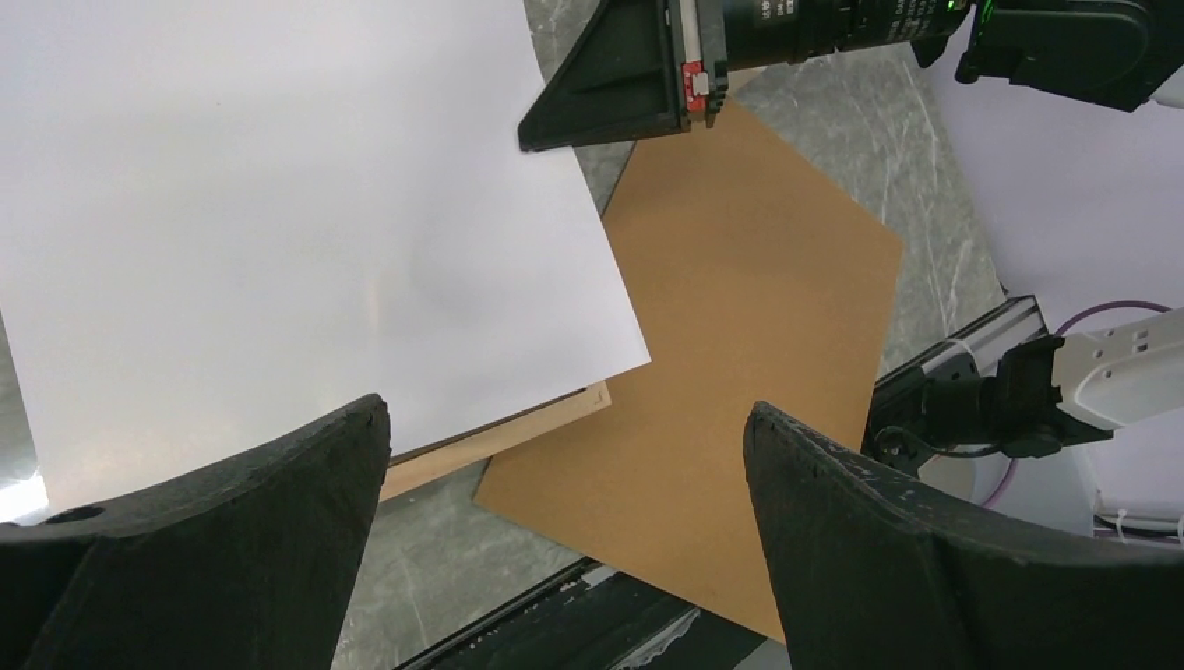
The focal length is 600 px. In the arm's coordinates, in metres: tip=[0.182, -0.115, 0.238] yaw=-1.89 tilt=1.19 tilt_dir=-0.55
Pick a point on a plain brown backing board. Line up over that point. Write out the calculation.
Plain brown backing board: pixel (758, 261)
Where the gripper would land: (382, 450)
Gap right in the image ≈ 0.295 m
Gap up in the image ≈ 0.170 m
Image right, in the arm's axes = (cos(yaw), sin(yaw)) = (cos(-1.89), sin(-1.89)) = (-0.314, -0.949)
Image up, in the arm's axes = (-sin(yaw), cos(yaw)) = (0.949, -0.314)
Move = gap right × image right + gap up × image up = 0.295 × (-0.314, -0.949) + 0.170 × (0.949, -0.314) = (0.069, -0.333) m
New position = tip + move = (0.182, -0.115) + (0.069, -0.333) = (0.251, -0.448) m
Distance to move = √(0.069² + (-0.333)²) = 0.340 m
Lined up before moving (within 0.02 m)? 0.340 ≥ 0.02, so no
